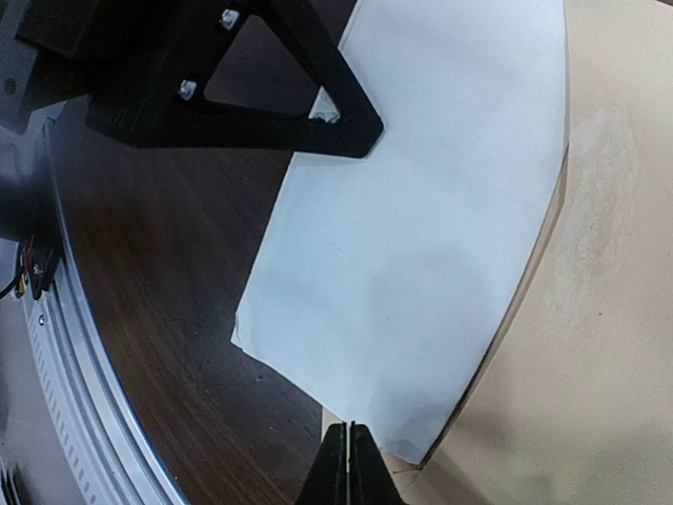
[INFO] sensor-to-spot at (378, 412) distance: 11.2 centimeters
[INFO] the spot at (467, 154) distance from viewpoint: 11.5 centimeters
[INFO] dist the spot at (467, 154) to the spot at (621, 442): 11.0 centimeters
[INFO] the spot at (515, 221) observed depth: 10.5 centimeters
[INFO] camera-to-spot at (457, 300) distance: 10.8 centimeters
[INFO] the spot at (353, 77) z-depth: 10.3 centimeters
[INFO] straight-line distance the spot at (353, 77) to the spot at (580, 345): 10.9 centimeters
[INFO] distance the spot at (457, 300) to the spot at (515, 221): 3.2 centimeters
